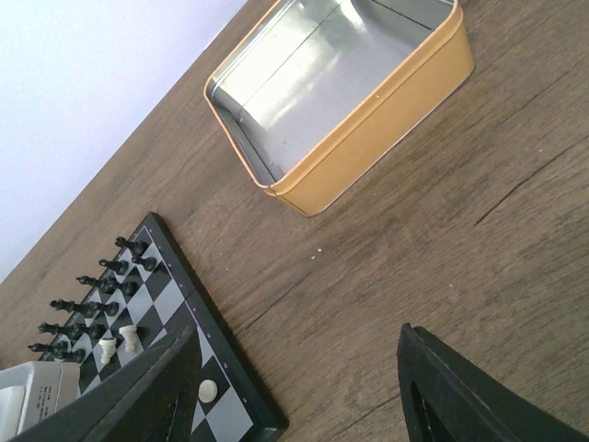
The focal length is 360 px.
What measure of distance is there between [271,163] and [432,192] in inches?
6.25

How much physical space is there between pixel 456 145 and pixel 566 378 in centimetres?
15.3

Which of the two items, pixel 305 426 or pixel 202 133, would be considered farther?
pixel 202 133

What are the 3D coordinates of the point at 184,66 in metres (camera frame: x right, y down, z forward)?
(-0.171, -0.244, 0.564)

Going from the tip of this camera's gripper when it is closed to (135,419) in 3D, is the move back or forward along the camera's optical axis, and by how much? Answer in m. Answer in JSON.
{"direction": "back", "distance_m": 0.041}

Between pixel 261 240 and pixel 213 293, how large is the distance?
69 mm

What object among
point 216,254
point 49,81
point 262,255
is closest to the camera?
point 262,255

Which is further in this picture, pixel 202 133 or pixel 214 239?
pixel 202 133

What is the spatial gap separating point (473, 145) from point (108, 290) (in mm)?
385

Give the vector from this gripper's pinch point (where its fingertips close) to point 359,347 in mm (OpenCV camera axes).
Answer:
(43, 51, 145)

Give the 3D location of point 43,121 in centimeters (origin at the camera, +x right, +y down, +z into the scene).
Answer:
(-36.9, -14.8, 52.6)

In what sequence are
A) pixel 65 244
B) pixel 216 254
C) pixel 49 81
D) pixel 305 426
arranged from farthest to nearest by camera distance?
1. pixel 65 244
2. pixel 49 81
3. pixel 216 254
4. pixel 305 426

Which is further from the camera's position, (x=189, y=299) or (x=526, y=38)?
(x=189, y=299)

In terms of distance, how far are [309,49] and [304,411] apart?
0.34 meters

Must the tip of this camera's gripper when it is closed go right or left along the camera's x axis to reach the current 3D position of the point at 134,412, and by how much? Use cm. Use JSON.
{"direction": "left", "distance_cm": 2.7}

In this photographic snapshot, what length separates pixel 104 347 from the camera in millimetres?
353

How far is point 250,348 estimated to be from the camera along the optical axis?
28.9 centimetres

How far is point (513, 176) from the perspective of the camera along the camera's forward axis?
8.82 inches

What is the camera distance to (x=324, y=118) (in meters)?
0.34

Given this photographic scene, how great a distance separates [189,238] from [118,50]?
323mm

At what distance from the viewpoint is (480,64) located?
0.26 metres

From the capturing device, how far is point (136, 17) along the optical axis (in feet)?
1.62

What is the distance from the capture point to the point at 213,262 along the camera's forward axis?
34.8 cm

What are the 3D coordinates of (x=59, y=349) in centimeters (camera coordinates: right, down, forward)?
(-26.8, 14.7, 40.7)

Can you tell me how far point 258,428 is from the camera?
0.793ft

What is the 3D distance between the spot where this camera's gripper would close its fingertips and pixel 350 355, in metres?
0.16

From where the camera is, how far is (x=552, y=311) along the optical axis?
0.19 m
